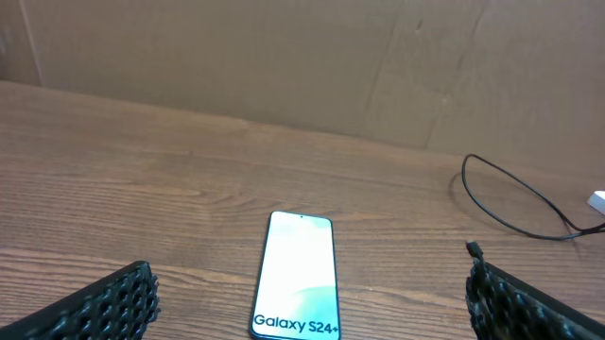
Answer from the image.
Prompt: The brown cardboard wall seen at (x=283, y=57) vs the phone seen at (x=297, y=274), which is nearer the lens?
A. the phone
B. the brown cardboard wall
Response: A.

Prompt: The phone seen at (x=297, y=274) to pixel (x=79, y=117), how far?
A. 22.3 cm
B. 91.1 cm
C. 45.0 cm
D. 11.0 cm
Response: C.

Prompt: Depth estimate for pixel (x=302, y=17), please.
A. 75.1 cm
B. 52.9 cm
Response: B.

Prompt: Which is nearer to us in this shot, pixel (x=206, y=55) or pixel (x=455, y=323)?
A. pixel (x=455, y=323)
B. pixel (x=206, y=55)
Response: A.

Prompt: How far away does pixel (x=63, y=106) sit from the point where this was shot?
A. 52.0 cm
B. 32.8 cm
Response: A.

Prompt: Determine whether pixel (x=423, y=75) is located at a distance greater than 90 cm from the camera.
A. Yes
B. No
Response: B.

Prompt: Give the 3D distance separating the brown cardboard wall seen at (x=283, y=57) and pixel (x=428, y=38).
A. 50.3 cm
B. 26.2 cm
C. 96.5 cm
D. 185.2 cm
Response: B.

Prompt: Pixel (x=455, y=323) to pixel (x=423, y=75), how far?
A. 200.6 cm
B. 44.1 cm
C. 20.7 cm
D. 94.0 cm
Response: B.

